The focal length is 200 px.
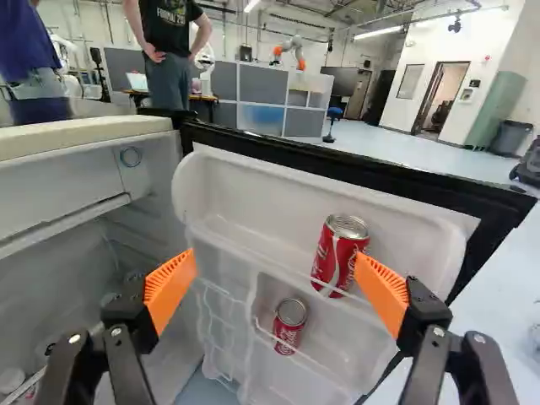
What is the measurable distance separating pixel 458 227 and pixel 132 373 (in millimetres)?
274

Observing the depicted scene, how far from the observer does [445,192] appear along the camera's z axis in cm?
20.8

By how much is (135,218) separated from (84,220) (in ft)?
0.577

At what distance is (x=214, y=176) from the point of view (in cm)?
35.4

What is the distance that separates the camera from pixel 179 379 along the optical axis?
63.3 cm

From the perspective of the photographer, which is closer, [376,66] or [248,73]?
[248,73]

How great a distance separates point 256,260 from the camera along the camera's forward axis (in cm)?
31.3

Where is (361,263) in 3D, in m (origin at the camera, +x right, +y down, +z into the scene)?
(0.074, 0.047, 0.177)

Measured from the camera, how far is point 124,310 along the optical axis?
106 mm

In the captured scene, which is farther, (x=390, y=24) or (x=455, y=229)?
(x=390, y=24)

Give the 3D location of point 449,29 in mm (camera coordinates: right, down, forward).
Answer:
(3739, -3923, 4200)

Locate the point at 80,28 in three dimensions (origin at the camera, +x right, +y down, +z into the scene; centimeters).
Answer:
(-505.3, -467.3, 489.6)

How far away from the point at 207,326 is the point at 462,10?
23.001 ft

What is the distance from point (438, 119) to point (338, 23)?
478.4cm

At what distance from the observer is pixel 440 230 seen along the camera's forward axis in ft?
0.692

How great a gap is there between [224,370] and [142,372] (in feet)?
2.147

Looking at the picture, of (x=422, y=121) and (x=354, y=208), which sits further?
(x=422, y=121)

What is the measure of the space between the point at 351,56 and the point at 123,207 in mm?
9137

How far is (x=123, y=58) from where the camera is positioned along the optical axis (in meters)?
2.335

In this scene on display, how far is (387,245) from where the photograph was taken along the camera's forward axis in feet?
0.845

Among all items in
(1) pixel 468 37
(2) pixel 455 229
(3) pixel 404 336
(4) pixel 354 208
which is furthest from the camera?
(1) pixel 468 37

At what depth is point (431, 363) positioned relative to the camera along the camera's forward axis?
8.9cm

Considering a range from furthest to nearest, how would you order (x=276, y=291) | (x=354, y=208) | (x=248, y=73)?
(x=248, y=73) > (x=276, y=291) > (x=354, y=208)
